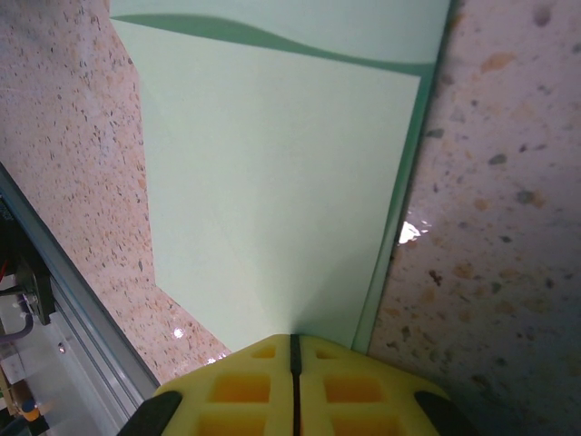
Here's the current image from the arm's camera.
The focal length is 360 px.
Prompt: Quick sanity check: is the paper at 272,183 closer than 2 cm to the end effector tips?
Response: no

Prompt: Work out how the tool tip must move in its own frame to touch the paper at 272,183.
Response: 0.6 cm to the left; 4.3 cm up; 1.2 cm forward

